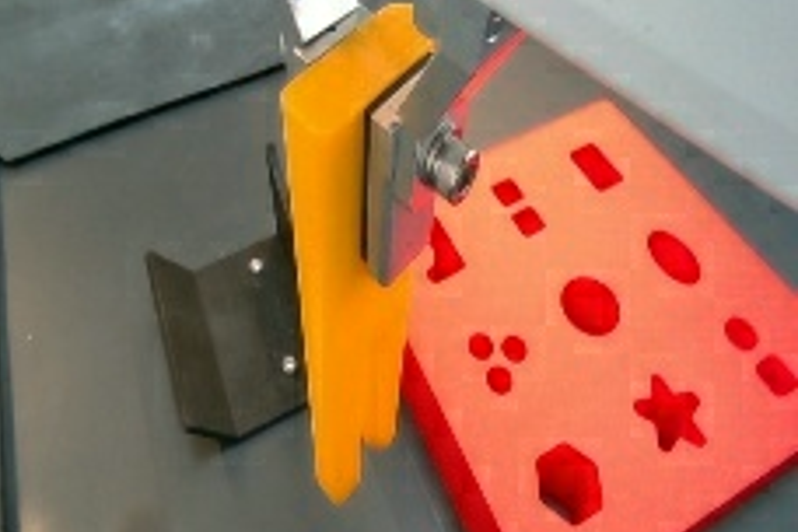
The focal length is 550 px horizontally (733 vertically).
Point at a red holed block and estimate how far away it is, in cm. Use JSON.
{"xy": [600, 369], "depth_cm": 31.8}
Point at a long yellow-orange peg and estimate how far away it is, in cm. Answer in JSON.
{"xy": [355, 327], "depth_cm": 17.1}
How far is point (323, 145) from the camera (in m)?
0.12
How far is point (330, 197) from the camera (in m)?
0.13
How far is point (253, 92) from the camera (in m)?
0.54
